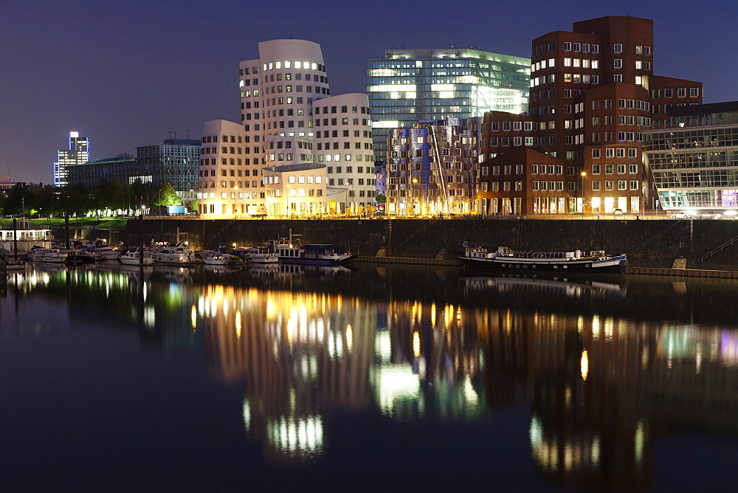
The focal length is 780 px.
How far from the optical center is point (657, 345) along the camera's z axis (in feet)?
156

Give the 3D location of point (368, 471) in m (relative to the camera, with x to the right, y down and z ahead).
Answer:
(-0.01, 7.95, 27.64)

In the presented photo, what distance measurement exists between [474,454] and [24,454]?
16802 mm

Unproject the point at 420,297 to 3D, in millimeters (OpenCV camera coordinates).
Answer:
(4597, 4597, 70062)

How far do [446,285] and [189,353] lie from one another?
36624 mm

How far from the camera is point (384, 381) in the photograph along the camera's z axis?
3972cm

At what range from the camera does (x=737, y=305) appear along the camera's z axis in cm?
6150

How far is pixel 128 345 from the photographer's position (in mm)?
50375

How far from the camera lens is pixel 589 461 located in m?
28.0

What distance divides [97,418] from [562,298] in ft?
145

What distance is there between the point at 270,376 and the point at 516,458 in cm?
1613

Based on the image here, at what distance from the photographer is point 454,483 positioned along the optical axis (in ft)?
87.1

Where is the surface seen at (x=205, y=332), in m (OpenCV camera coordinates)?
(-11.32, 5.96, 54.16)

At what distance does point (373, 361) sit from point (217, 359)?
9113mm

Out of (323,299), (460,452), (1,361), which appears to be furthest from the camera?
(323,299)

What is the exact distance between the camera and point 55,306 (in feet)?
221

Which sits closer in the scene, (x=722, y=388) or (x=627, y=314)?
(x=722, y=388)

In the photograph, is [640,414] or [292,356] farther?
[292,356]

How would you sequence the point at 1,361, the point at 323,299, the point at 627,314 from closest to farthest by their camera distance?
the point at 1,361
the point at 627,314
the point at 323,299

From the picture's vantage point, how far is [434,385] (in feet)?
127

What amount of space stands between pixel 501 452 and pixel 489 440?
47.6 inches

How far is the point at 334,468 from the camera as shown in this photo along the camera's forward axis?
27891 millimetres
